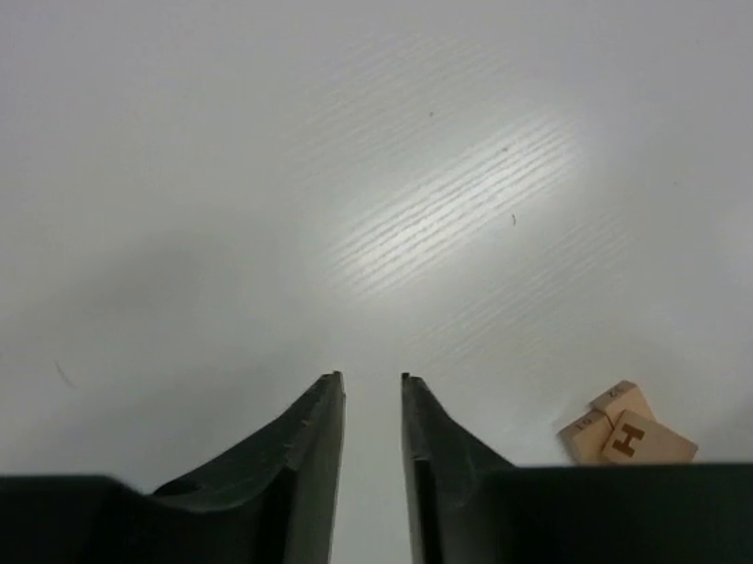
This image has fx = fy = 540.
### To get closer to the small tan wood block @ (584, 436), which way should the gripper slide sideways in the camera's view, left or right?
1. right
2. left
1

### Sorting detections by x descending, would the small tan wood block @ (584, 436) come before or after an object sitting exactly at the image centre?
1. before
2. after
1

